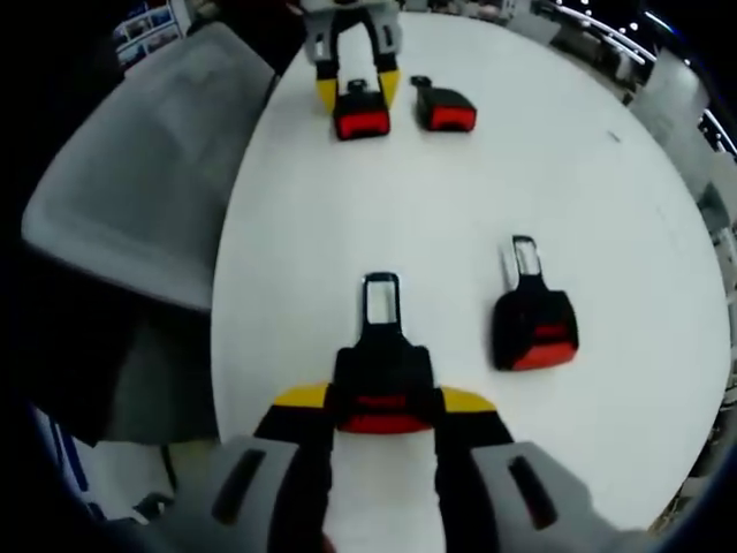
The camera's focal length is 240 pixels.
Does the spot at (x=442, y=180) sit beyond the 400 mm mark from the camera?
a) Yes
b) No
b) No
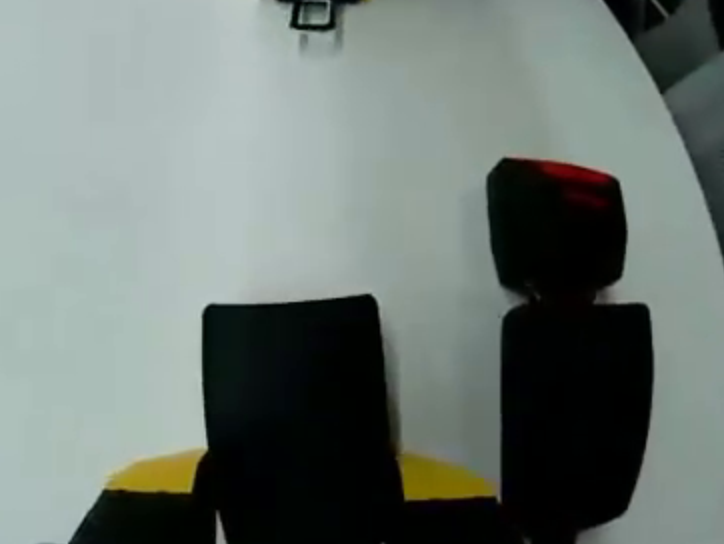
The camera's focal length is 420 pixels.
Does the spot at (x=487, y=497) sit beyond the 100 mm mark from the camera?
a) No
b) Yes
a) No
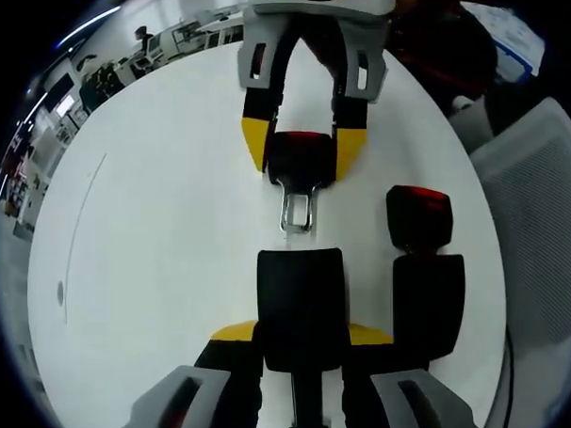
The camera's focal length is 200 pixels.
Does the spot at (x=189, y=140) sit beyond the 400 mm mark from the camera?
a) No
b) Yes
a) No
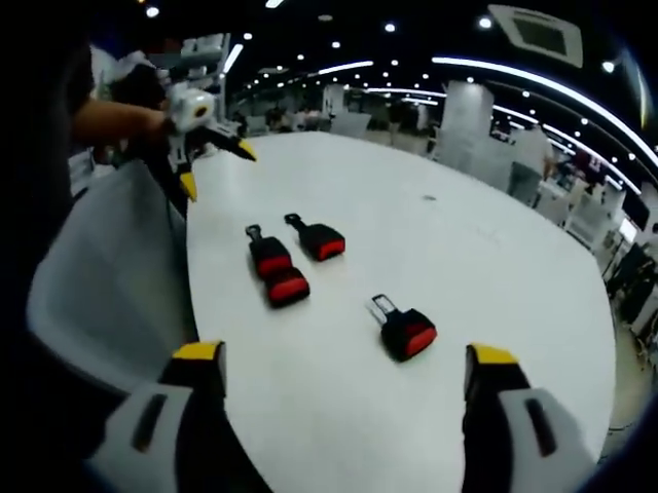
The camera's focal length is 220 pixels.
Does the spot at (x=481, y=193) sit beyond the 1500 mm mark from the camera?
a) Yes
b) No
b) No
